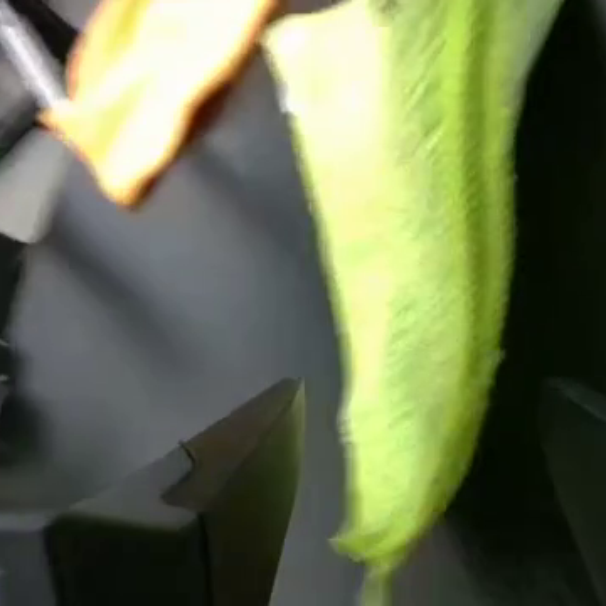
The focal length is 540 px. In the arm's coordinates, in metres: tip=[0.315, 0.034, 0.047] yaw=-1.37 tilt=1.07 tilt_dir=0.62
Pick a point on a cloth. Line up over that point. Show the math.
Cloth: pixel (406, 337)
Where the gripper would land: (419, 397)
Error right in the picture ≈ 0.005 m (as if seen from straight overhead; perspective puts the point's pixel left of the landing spot)
Error up in the picture ≈ 0.006 m
Picture right, in the arm's axes = (cos(yaw), sin(yaw)) = (cos(-1.37), sin(-1.37)) = (0.199, -0.980)
Picture up, in the arm's axes = (-sin(yaw), cos(yaw)) = (0.980, 0.199)
Move = error right * picture right + error up * picture up = 0.005 * (0.199, -0.980) + 0.006 * (0.980, 0.199) = (0.007, -0.004) m
New position = tip + move = (0.315, 0.034) + (0.007, -0.004) = (0.322, 0.030) m
Distance to move = sqrt(0.007^2 + (-0.004)^2) = 0.008 m
Lined up to begin with (within 0.02 m)? 0.008 < 0.02, so yes
